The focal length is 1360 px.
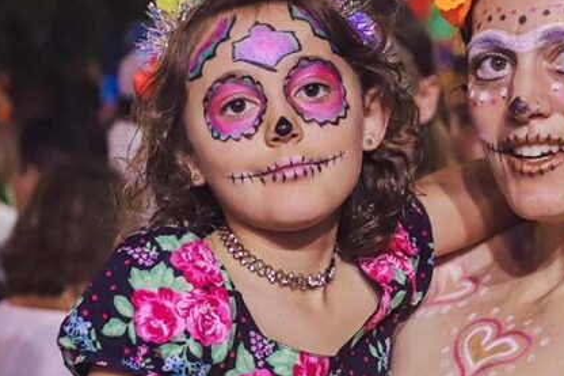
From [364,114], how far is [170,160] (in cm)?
36

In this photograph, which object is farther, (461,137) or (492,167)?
(461,137)

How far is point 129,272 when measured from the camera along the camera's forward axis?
2129 millimetres

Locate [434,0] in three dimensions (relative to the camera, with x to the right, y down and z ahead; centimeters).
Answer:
(30, -37, 267)

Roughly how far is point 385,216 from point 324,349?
0.32m

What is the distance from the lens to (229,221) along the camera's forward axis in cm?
236

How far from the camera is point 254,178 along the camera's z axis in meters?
2.28

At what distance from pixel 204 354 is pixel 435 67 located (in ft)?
7.46

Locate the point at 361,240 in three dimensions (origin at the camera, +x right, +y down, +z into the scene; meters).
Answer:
(0.15, 0.10, 2.49)

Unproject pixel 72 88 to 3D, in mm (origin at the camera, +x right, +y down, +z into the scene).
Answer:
(-1890, -891, 12567)

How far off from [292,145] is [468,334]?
0.53 meters

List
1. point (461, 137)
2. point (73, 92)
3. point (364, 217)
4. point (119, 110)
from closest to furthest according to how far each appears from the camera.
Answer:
point (364, 217) → point (461, 137) → point (119, 110) → point (73, 92)

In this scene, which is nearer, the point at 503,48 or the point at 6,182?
the point at 503,48

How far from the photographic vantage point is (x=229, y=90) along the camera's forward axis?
2.30 meters

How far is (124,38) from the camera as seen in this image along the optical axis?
16.3 meters

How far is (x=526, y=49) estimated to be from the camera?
92.2 inches

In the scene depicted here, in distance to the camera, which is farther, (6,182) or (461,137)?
(6,182)

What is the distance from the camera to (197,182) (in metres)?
2.40

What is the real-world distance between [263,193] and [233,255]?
0.41 ft

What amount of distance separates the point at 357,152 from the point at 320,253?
7.5 inches

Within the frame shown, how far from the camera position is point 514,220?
2.77m

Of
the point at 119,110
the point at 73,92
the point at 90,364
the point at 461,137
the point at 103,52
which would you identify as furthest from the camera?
the point at 103,52

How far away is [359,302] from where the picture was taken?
2.47 m
